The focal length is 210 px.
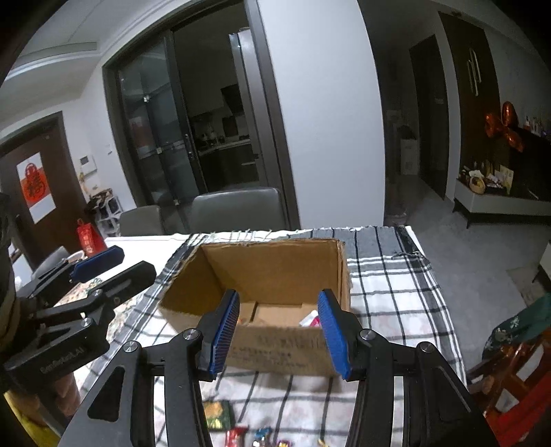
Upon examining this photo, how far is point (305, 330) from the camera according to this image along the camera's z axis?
7.23 inches

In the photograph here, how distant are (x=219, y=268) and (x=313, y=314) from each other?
18.4cm

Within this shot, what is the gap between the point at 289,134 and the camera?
1.189 meters

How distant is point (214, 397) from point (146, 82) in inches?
81.85

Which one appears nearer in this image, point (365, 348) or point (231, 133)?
point (365, 348)

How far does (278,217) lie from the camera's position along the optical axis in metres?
0.678

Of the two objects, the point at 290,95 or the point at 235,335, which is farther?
the point at 290,95

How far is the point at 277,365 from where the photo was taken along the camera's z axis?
9.92 inches

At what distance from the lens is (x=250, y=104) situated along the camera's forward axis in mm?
1342

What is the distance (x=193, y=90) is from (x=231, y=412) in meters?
4.146

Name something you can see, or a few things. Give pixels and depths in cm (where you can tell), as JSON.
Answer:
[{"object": "open cardboard box", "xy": [275, 264], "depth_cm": 33.9}, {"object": "pink snack packet", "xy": [311, 319], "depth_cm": 33.0}, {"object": "red chair", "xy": [517, 378]}, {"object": "green snack packet", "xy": [216, 413], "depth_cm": 21.4}]

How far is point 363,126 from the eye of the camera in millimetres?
1055

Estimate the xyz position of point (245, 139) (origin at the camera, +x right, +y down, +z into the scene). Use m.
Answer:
(-0.552, -1.591, 3.196)

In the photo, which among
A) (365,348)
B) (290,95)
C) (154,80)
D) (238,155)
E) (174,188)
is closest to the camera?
(365,348)

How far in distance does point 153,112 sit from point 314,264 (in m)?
1.858

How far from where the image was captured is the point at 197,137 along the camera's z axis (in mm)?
3418

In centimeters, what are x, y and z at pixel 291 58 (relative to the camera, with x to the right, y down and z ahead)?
(7.6, -103.5, 90.4)

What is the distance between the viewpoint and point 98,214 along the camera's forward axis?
64.13 inches
